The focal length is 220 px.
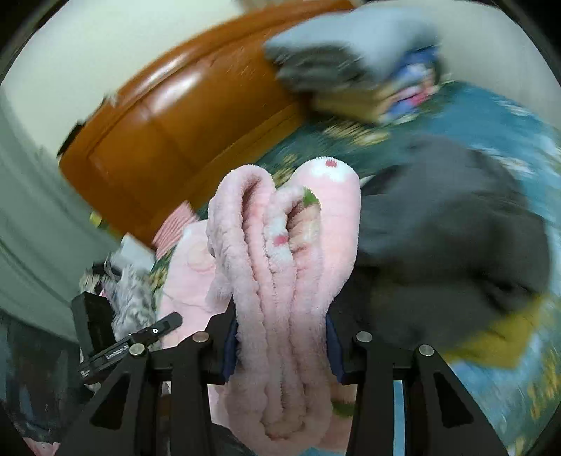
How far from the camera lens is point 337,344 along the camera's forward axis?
8.1 centimetres

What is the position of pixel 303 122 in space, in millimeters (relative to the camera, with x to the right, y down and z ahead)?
(116, -541, 867)

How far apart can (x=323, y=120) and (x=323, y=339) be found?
38.28 inches

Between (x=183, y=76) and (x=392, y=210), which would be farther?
(x=183, y=76)

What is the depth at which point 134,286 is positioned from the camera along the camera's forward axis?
26.10 inches

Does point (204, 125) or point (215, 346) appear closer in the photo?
point (215, 346)

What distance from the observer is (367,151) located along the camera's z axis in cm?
59.9

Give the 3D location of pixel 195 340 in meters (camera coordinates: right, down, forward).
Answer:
(-0.033, 0.039, 0.077)

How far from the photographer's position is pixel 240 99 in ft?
2.317

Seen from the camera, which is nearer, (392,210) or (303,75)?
(392,210)

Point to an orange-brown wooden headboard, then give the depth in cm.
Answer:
(182, 115), 65.4 cm

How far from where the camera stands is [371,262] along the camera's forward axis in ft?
0.820

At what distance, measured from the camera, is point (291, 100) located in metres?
0.786

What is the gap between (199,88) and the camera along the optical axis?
2.040 ft

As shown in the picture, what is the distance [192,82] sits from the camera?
1.957 feet

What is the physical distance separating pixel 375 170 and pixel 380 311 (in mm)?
443

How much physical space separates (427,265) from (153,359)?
0.251m

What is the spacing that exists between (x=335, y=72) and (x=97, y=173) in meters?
0.963
